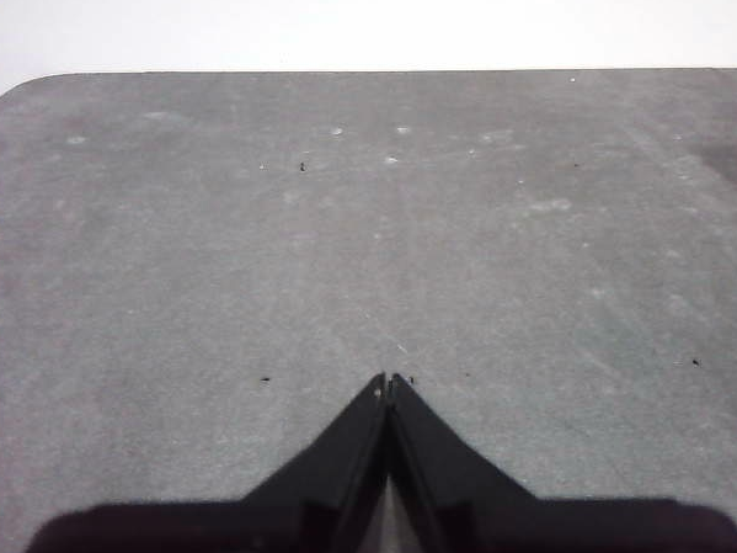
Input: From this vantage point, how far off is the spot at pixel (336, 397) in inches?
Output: 10.4 in from the camera.
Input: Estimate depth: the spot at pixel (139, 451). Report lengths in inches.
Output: The depth is 9.5 in.
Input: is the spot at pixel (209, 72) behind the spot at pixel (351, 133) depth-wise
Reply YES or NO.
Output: YES
